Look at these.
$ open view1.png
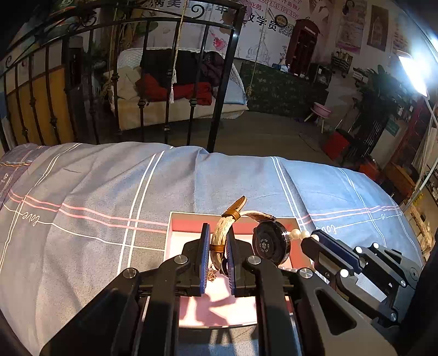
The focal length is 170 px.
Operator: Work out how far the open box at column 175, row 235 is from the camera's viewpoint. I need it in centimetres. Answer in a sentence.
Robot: Seen from the camera, the open box at column 175, row 235 lies at a depth of 24.7 cm.
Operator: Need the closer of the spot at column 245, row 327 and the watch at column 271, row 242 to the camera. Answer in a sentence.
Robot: Looking at the spot at column 245, row 327 and the watch at column 271, row 242, what sits nearer the lens is the watch at column 271, row 242.
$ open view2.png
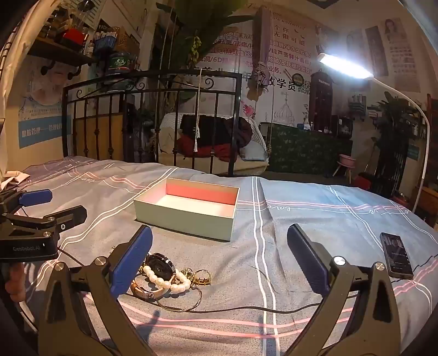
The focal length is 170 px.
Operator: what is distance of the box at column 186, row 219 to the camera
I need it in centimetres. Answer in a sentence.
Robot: The range from the camera to the box at column 186, row 219 is 29.0 cm.
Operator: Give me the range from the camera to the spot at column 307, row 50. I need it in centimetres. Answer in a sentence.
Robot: The z-distance from the camera to the spot at column 307, row 50 is 228.3 cm.
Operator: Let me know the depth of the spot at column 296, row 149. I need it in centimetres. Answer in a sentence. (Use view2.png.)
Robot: The camera sees the spot at column 296, row 149 at a depth of 243.3 cm.
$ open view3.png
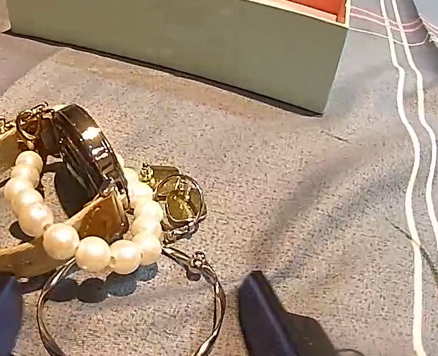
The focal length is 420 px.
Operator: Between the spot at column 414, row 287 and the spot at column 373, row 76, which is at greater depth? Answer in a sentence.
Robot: For the spot at column 414, row 287 versus the spot at column 373, row 76, the deeper object is the spot at column 373, row 76.
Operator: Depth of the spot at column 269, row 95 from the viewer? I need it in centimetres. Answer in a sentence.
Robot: The picture puts the spot at column 269, row 95 at a depth of 20.9 cm.
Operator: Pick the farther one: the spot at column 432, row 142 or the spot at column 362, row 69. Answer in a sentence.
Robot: Measured from the camera, the farther of the spot at column 432, row 142 and the spot at column 362, row 69 is the spot at column 362, row 69.
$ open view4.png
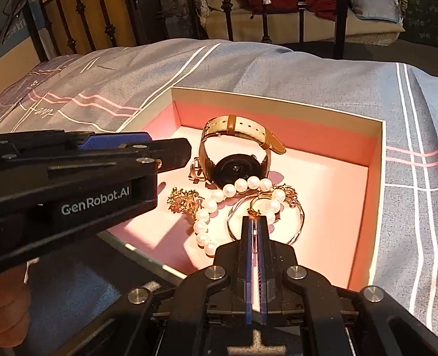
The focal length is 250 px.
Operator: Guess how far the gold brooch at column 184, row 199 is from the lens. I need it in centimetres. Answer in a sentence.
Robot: The z-distance from the camera to the gold brooch at column 184, row 199 is 19.4 cm.
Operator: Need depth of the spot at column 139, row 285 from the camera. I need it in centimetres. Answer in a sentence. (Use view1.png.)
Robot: Relative to the camera, the spot at column 139, row 285 sits at a depth of 6.2 cm.
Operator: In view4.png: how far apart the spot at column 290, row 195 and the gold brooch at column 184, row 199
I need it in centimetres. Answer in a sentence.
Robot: The distance of the spot at column 290, row 195 from the gold brooch at column 184, row 199 is about 8.1 cm.
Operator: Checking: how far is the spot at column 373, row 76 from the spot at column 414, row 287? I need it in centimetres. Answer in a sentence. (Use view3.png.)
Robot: The segment joining the spot at column 373, row 76 and the spot at column 414, row 287 has a length of 14.9 cm.
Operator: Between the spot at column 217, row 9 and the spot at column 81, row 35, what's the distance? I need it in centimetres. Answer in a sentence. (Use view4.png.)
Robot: As the crow flies, the spot at column 217, row 9 to the spot at column 81, row 35 is 76.0 cm.
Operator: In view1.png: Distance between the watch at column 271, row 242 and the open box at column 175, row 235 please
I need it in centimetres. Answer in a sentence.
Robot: The estimated distance from the open box at column 175, row 235 to the watch at column 271, row 242 is 16.6 cm.
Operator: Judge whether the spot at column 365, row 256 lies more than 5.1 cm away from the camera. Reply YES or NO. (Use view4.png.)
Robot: YES
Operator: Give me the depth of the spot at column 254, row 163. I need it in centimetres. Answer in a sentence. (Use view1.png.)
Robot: The spot at column 254, row 163 has a depth from the camera of 41.6 cm.
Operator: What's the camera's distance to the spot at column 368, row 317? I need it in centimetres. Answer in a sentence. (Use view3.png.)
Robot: The distance between the lens and the spot at column 368, row 317 is 12.1 cm.
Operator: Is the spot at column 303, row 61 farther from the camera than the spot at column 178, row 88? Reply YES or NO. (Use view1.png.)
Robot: YES
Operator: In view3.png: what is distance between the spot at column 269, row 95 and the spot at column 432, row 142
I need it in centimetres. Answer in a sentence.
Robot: The estimated distance from the spot at column 432, row 142 to the spot at column 269, row 95 is 9.0 cm.
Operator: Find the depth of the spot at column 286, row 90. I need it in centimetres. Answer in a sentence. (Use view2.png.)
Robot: The camera depth at the spot at column 286, row 90 is 254.7 cm.
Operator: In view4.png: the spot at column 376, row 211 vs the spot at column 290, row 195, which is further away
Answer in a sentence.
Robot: From the camera's viewpoint, the farther of the spot at column 376, row 211 and the spot at column 290, row 195 is the spot at column 290, row 195.
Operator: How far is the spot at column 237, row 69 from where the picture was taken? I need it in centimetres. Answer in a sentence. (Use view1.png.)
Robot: The camera sees the spot at column 237, row 69 at a depth of 183.8 cm.
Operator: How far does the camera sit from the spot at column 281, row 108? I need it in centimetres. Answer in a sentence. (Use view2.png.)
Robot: Measured from the camera, the spot at column 281, row 108 is 264.7 cm away.
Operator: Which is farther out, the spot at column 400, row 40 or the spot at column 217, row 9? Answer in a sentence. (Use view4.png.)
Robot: Of the spot at column 400, row 40 and the spot at column 217, row 9, the one with the larger depth is the spot at column 400, row 40.
